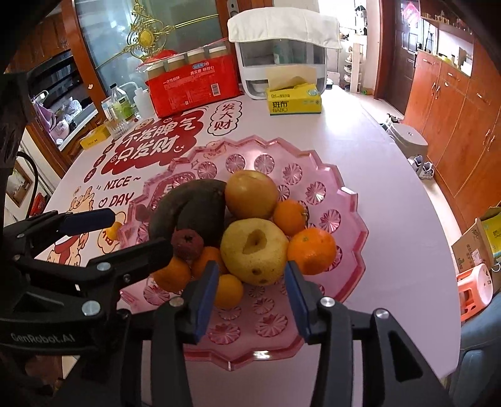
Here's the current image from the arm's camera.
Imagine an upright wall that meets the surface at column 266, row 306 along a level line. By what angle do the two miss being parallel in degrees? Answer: 53
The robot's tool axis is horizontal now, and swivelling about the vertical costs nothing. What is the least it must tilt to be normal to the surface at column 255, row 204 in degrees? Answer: 49
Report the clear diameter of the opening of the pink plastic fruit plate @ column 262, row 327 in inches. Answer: 10.1
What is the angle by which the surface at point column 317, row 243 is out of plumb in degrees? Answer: 83
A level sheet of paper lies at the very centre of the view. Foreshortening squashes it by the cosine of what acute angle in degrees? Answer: 39
